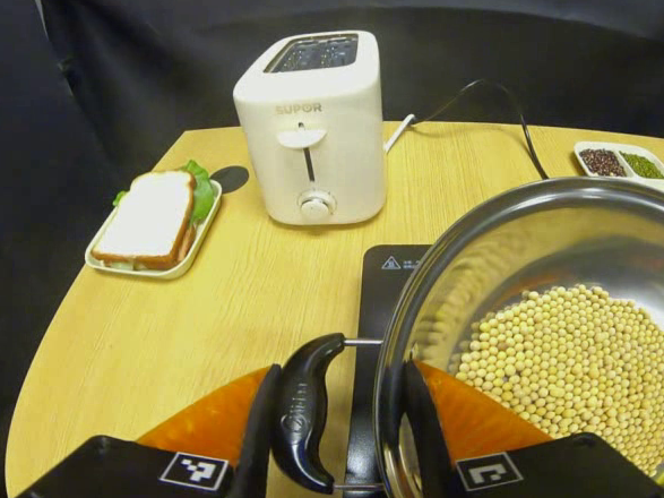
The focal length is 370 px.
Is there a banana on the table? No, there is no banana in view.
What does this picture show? A gripper with orange fingers is at the handle of a metal pot of pale round beans, on a table with a toaster and a sandwich.
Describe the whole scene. A light wooden table stands in front of dark fabric, holding a white toaster, a sandwich on a tray and a small divided dish of dark red and green beans. In the foreground, a large shiny metal pot of pale yellow beans sits over a black cooktop. Two orange gripper fingers with black-and-white markers reach in around the pot's black handle and rim.
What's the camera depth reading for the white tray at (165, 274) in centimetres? The camera sees the white tray at (165, 274) at a depth of 30.8 centimetres.
